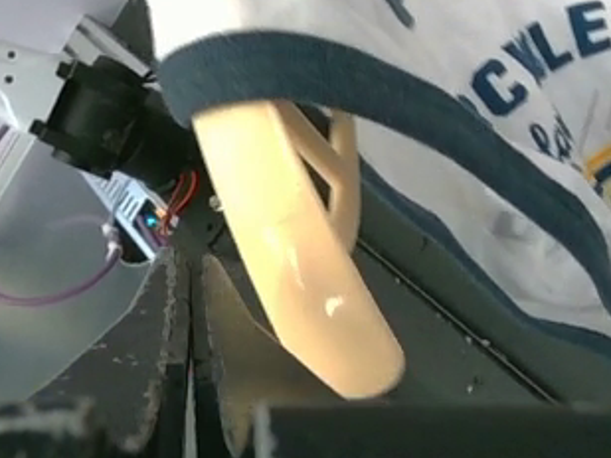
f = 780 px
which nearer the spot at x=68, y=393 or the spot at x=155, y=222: The spot at x=68, y=393.
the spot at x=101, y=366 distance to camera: 9 centimeters.
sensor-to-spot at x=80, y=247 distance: 74 centimeters.
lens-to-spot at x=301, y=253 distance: 16 centimeters.
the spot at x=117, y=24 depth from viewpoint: 85 centimeters.
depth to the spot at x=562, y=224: 23 centimeters.
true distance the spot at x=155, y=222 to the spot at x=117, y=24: 29 centimeters.
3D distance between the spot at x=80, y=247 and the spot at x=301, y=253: 63 centimeters.
